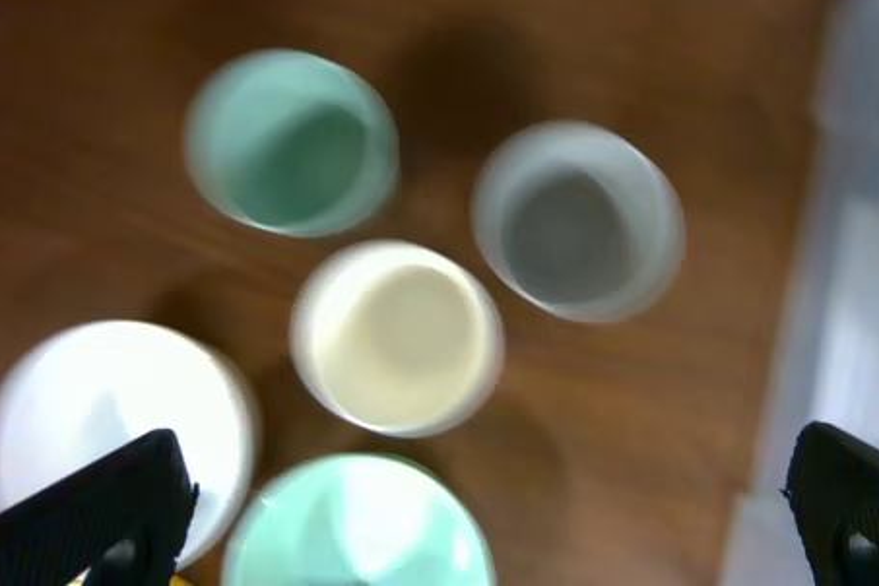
Which horizontal and vertical shift centers the end effector on the mint-green bowl at x=354, y=524?
Answer:
Move 0.075 m left and 0.208 m down.
Check whether the green cup at x=290, y=136 sits less than 0.18 m away from the jaw tips.
Answer:
nope
Would a 0.11 m advance of the TCP along its approach vector fall short of the mint-green bowl at x=354, y=524?
Answer:
yep
